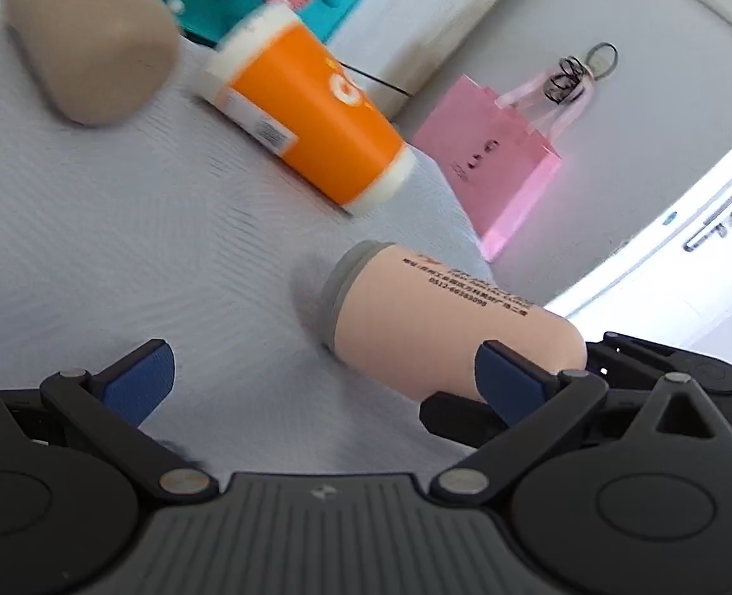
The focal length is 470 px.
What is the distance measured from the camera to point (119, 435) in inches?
2.83

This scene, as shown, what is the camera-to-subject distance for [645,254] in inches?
29.97

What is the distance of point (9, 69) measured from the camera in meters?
0.18

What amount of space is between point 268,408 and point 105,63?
6.67 inches

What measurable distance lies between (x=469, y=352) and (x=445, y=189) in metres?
0.30

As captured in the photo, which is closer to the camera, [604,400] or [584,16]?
[604,400]

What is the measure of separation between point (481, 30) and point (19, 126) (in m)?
1.11

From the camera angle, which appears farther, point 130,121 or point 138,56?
point 130,121

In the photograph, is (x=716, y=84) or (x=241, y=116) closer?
(x=241, y=116)

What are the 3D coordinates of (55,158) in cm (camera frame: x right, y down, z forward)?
(-14.4, -6.1, 17.9)

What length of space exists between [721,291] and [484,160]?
69.9 cm

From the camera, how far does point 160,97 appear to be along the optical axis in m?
0.25

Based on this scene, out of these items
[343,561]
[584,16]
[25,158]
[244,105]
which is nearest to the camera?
[343,561]

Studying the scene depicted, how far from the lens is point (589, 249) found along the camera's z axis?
0.77m

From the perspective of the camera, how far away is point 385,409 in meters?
0.24

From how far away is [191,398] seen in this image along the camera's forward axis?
0.17 m

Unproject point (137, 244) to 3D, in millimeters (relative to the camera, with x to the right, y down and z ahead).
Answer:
(-101, -21, 191)

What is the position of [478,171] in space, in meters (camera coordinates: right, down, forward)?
(0.225, -0.242, 0.892)

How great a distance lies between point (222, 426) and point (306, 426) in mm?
41

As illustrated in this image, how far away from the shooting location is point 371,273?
7.99 inches

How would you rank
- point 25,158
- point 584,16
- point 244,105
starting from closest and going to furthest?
point 25,158 < point 244,105 < point 584,16

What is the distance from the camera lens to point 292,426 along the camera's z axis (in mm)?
198

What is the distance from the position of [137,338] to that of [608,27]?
3.266 feet
